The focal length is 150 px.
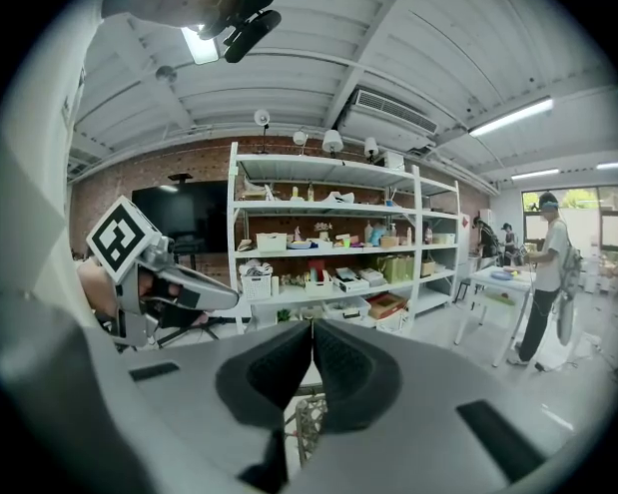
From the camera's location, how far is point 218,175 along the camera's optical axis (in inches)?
66.66

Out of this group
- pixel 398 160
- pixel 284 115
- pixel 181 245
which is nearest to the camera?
pixel 181 245

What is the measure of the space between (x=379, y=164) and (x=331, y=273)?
1511mm

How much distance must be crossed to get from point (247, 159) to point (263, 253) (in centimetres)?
83.7

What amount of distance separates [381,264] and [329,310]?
2.692 ft

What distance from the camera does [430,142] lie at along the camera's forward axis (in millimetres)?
1690

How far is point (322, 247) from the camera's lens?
1358mm

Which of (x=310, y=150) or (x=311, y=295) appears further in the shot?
(x=310, y=150)

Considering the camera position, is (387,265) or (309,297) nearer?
(309,297)

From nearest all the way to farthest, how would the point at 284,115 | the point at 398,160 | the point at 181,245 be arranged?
the point at 181,245
the point at 398,160
the point at 284,115

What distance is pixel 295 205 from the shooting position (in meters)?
1.24

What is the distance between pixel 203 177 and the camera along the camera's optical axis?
1.66 metres

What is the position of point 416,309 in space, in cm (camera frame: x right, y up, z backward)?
(141.9, -83.4, -165.4)

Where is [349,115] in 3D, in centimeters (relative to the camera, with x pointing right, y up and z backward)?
(47.2, 153.3, -138.5)

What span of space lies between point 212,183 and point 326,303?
1.78 m

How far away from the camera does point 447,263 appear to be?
1.90 metres

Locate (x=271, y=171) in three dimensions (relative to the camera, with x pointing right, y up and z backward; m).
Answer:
(-0.407, 0.812, -1.488)

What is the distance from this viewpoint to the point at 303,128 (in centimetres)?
169.1

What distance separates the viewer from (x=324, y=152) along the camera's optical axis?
1.91 m

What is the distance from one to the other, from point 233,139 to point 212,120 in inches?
23.82

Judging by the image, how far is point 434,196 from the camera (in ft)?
7.45

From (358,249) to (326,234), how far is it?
425 mm

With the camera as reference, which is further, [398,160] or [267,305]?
[267,305]
